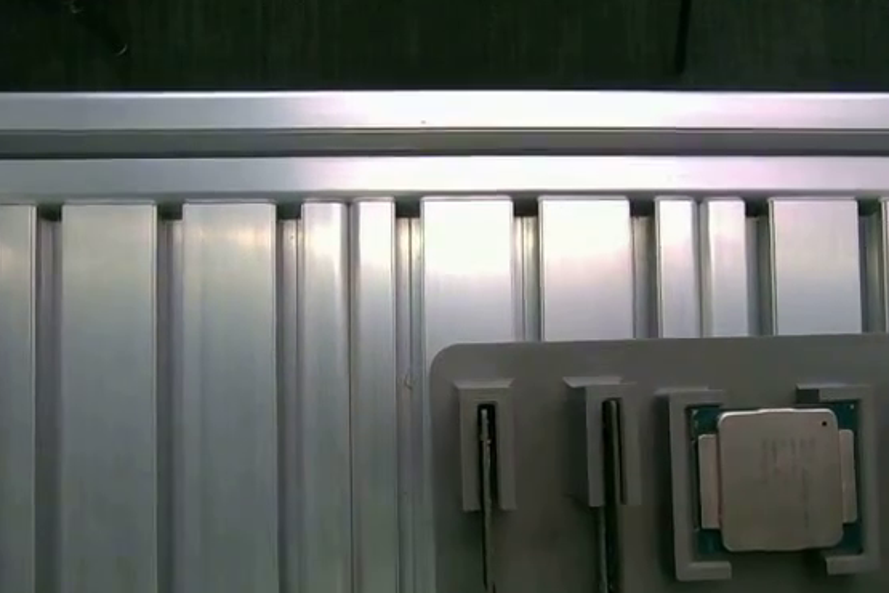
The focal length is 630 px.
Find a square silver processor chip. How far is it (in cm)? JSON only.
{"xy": [782, 497], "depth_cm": 19.1}
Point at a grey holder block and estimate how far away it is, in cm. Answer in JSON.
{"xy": [590, 391], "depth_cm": 18.2}
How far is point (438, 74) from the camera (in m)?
1.078
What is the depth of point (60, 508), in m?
0.206
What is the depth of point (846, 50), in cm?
111.7
